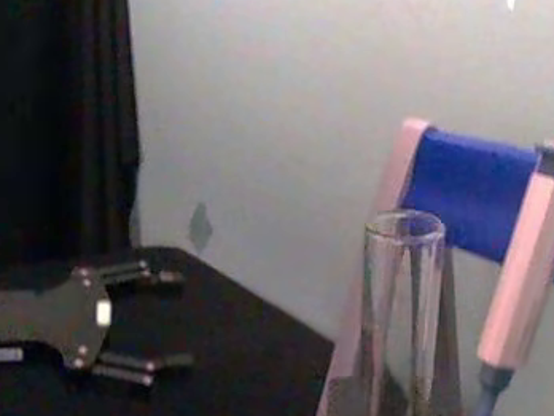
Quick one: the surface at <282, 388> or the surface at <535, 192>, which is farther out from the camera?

surface at <282, 388>

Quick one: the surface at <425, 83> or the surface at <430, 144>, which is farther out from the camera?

surface at <425, 83>

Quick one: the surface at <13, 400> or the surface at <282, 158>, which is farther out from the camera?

surface at <282, 158>

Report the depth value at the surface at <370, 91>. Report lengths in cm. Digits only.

59.7

